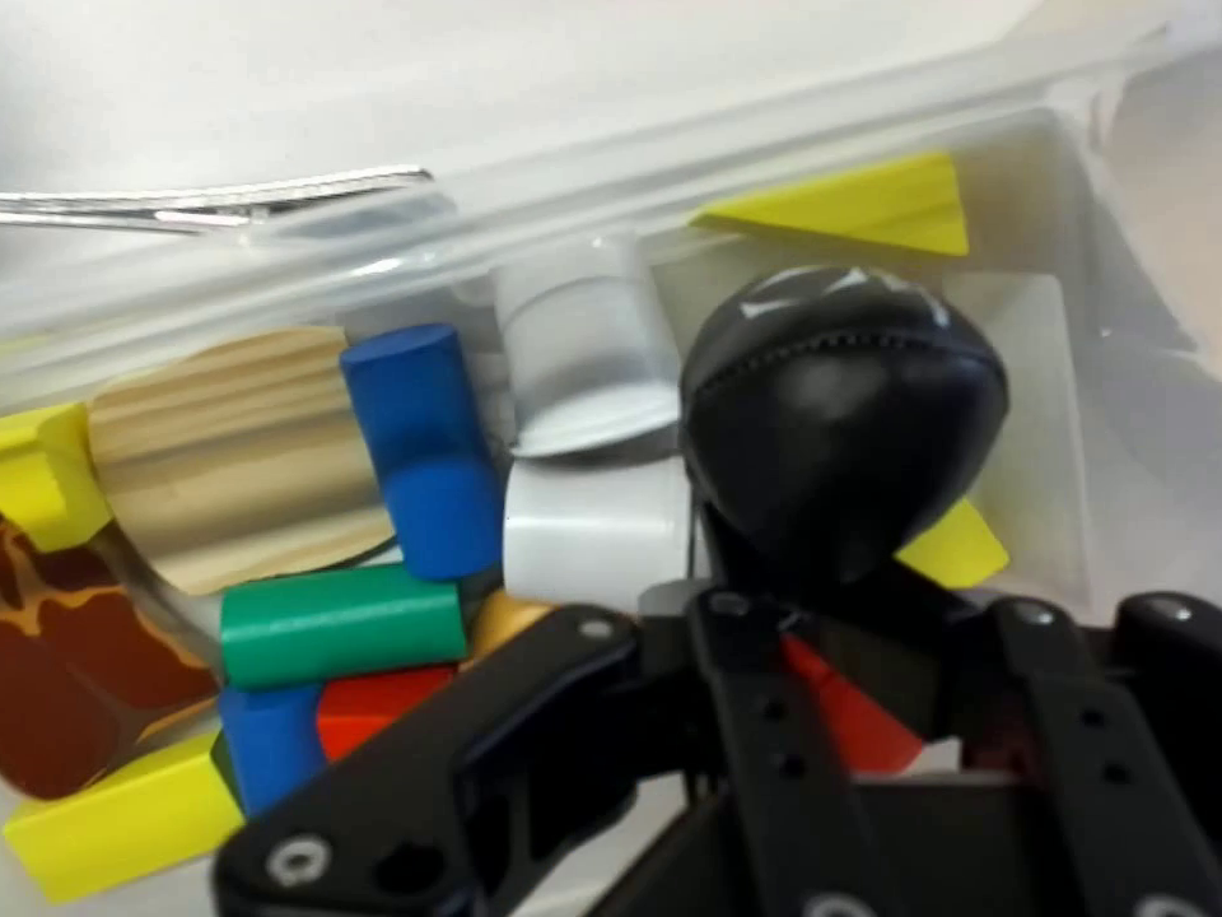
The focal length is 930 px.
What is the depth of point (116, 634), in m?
0.251
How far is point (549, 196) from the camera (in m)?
0.237
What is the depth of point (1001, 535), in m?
0.271
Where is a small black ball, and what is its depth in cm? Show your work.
Pixel: (843, 422)
Edge pixels: (710, 511), (954, 308)
Apparent span = √((954 - 710)² + (511 - 308)²) = 317 px
True span ≈ 4.6 cm
Distance from the camera = focal length × true span / apparent span = 930 × 4.6 / 317 = 13.5 cm
